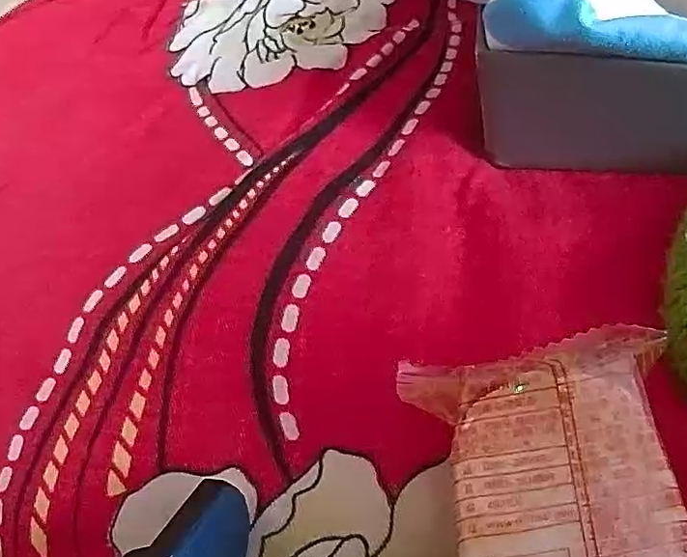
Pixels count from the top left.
Point (272,542) sits 112 mm from the camera.
Point (344,210) sits 159 mm from the camera.
Point (686,74) sits 123 mm from the camera.
Point (395,7) sits 212 mm from the camera.
Point (39,249) sits 166 mm from the camera.
Point (7,297) sits 157 mm from the camera.
Looking through the camera, point (666,542) is about 78 mm away.
As the crow flies, point (686,74) to point (395,7) is 122 mm.
